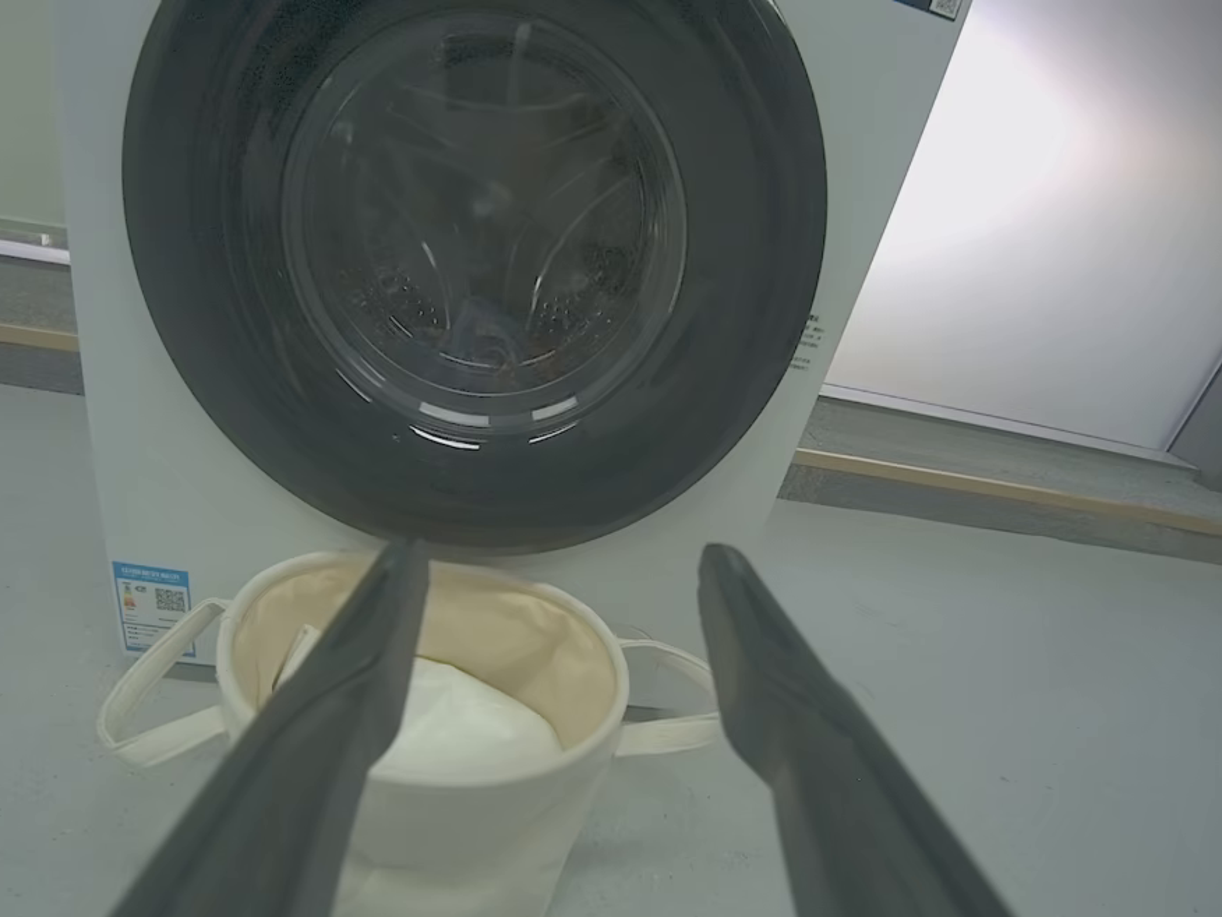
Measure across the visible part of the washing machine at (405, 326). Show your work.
Real size ≈ 58.6 cm
Edge pixels: (78, 326), (841, 326)
Size in the image = 841 - 78 = 763 px
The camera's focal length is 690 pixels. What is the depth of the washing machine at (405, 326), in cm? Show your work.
Distance = focal length · real size / size in the image = 690 · 58.6 / 763 = 53.0 cm
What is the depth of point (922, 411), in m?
1.667
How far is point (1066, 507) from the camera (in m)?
1.495
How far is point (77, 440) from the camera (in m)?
1.076
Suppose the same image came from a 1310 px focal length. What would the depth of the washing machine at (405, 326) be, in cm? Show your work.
Distance = focal length · real size / size in the image = 1310 · 58.6 / 763 = 100.6 cm
